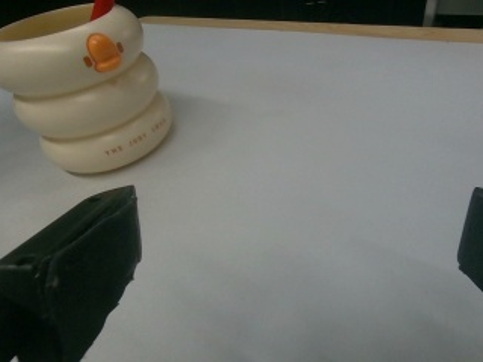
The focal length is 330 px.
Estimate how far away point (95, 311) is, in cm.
6.8
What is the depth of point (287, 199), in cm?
20.3
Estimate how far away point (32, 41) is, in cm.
18.9
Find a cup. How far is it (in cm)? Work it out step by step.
Position in the image: (97, 97)
Opposite edges: (16, 113), (152, 64)
Size in pixels = sqrt((152 - 16)^2 + (113 - 64)^2) = 145 px
True size: about 9.6 cm
Depth = focal length * true size / size in pixels = 330 * 9.6 / 145 = 21.8 cm
